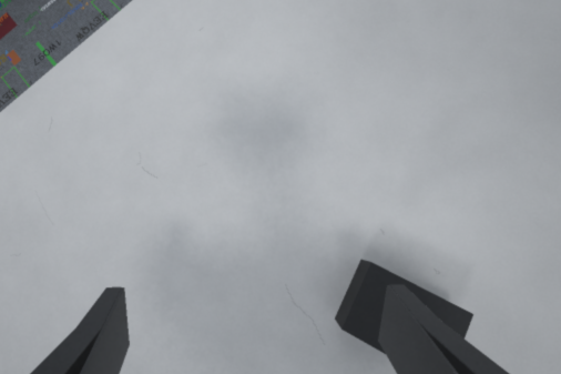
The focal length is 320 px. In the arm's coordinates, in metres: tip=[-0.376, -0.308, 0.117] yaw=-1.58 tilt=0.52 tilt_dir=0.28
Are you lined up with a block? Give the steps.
Block: at (369, 301)
Going straight down, the gripper lands at: (265, 284)
Gap right in the image ≈ 0.045 m
Gap up in the image ≈ -0.005 m
Image right, in the arm's axes = (cos(yaw), sin(yaw)) = (cos(-1.58), sin(-1.58)) = (-0.009, -1.000)
Image up, in the arm's axes = (-sin(yaw), cos(yaw)) = (1.000, -0.009)
Move = gap right × image right + gap up × image up = 0.045 × (-0.009, -1.000) + (-0.005) × (1.000, -0.009) = (-0.005, -0.045) m
Target = tip + move = (-0.376, -0.308) + (-0.005, -0.045) = (-0.381, -0.353) m
Length of the move = √((-0.005)² + (-0.045)²) = 0.045 m
Lined up (within 0.02 m)? 0.045 ≥ 0.02, so no
